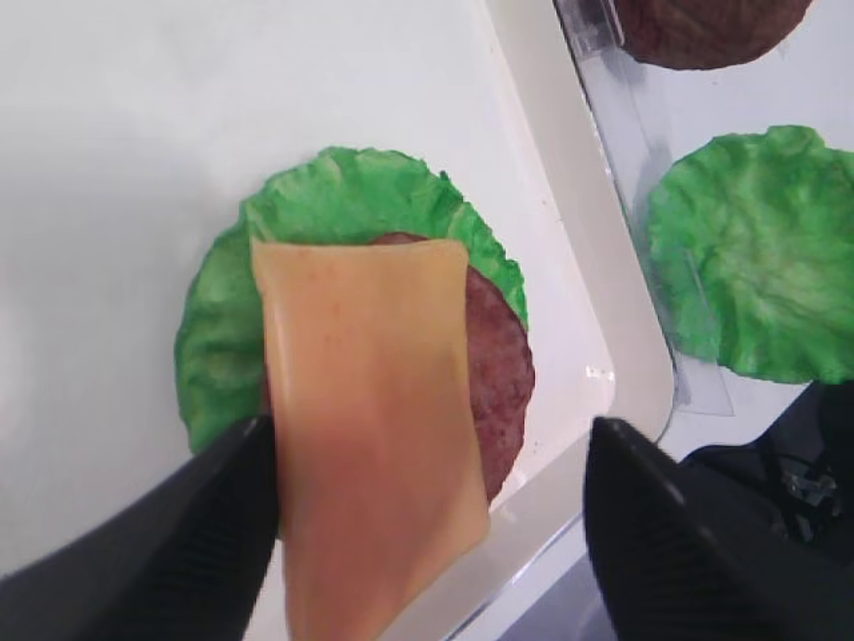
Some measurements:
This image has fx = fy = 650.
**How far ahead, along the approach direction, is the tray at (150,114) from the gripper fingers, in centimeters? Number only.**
9.1

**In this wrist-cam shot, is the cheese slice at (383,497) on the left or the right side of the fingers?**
left

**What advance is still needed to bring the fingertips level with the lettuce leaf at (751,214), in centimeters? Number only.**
16.6

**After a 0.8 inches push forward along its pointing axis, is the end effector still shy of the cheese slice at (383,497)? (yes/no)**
No

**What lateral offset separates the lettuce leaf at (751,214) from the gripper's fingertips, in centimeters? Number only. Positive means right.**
+13.7

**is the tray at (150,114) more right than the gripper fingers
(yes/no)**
No

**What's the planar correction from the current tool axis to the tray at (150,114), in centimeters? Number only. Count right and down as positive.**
-7.9, -4.9

